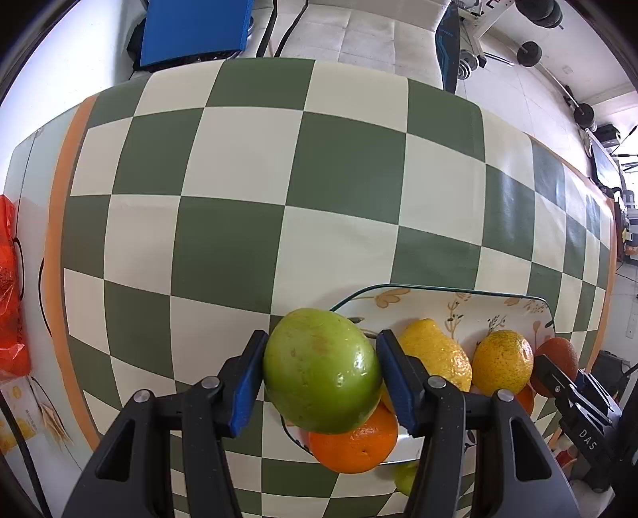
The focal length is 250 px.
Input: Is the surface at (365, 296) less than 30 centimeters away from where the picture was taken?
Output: yep
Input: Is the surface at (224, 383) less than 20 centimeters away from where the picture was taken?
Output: yep
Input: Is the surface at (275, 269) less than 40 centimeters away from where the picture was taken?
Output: yep
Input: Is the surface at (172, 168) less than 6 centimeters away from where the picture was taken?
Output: nope
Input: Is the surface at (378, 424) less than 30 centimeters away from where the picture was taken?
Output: yep
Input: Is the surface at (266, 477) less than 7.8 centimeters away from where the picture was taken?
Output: nope
